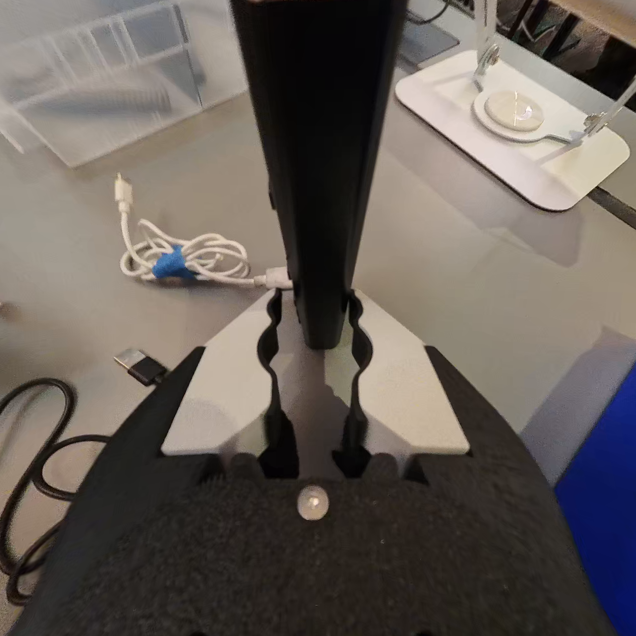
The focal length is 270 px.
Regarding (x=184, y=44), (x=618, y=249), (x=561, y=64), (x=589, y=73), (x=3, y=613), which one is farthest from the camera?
(x=561, y=64)

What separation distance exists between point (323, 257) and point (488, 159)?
27.8 cm

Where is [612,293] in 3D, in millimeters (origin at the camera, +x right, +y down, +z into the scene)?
(243, -20, 220)

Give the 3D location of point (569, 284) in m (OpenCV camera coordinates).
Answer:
(0.208, -0.028, 0.221)

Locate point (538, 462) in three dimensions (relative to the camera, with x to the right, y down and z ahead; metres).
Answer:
(0.139, 0.091, 0.168)

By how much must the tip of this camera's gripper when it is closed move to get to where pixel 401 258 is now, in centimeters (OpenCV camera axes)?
(6.9, -3.3, 6.7)

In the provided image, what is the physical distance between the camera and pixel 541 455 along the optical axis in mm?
170

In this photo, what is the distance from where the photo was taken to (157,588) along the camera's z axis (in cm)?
4.0

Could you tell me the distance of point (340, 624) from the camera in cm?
3.7

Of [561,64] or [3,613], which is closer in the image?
[3,613]

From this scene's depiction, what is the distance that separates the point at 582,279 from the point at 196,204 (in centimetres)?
33.0

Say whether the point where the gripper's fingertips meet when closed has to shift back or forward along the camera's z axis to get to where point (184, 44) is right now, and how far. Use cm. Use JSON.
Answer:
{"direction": "forward", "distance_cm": 6.5}

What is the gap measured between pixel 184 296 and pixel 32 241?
125mm

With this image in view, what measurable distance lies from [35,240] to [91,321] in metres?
0.087

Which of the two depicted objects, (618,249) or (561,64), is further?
(561,64)

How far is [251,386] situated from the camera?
0.078 meters

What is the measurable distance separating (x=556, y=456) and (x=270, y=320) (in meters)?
0.203

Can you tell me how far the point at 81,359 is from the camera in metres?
0.172

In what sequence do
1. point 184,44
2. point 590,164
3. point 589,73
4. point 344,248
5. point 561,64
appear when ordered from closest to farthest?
point 344,248 < point 184,44 < point 590,164 < point 589,73 < point 561,64

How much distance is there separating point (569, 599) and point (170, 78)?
35.3 centimetres

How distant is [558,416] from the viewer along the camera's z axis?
0.180 m

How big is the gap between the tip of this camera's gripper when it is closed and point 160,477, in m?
0.112

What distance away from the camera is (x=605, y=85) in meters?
1.329

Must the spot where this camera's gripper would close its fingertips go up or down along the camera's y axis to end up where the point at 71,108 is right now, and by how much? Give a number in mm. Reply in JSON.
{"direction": "up", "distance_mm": 141}

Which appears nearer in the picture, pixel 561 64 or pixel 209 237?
pixel 209 237

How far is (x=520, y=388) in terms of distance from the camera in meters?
0.186

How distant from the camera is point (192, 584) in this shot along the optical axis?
0.133 ft
